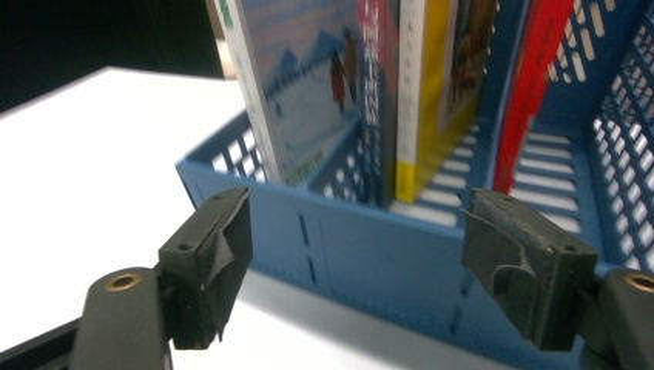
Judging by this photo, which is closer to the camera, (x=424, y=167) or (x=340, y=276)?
(x=340, y=276)

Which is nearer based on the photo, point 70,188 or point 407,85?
point 407,85

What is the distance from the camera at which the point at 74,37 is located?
1.149 meters

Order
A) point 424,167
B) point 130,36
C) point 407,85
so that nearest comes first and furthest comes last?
point 407,85 → point 424,167 → point 130,36

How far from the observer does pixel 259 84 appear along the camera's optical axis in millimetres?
220

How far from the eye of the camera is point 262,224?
19.3cm

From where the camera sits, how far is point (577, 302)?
66 mm

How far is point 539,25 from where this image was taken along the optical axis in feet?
0.561

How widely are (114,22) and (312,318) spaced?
4.826 feet

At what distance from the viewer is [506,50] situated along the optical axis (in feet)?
1.010

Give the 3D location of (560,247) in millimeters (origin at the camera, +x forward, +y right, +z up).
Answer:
(65, 46, -12)

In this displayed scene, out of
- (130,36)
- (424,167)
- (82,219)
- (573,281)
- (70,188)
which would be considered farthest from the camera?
(130,36)

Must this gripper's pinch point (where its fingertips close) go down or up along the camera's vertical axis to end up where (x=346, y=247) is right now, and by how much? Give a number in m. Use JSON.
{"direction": "down", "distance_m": 0.025}

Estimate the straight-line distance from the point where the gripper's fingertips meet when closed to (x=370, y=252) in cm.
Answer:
6.1

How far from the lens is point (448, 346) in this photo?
0.622ft

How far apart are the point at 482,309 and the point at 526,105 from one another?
0.122 meters

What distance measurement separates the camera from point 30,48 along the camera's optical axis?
1046mm

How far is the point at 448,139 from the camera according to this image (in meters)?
0.295

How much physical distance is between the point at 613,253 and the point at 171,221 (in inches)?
12.78

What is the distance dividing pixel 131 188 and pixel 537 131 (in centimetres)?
40.6

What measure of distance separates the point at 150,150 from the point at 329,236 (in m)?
0.299

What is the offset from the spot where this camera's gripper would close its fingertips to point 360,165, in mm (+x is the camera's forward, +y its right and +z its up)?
(123, 15, 20)

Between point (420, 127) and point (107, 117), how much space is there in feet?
1.426

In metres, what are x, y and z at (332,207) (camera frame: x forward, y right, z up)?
(0.157, 0.003, -0.010)

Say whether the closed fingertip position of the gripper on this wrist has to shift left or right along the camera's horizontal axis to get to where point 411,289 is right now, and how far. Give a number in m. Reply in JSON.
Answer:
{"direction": "right", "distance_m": 0.034}

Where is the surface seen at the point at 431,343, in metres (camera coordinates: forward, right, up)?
(0.192, 0.060, -0.091)
